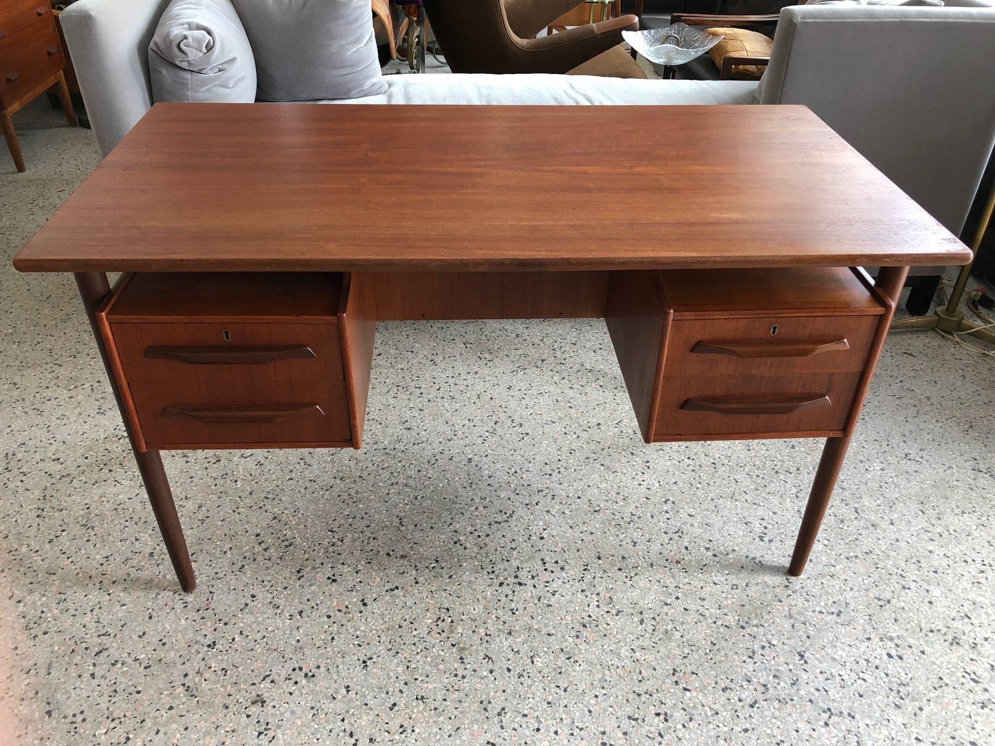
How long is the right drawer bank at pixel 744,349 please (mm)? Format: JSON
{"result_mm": 431}

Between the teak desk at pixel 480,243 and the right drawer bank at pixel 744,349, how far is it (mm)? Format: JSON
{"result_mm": 471}

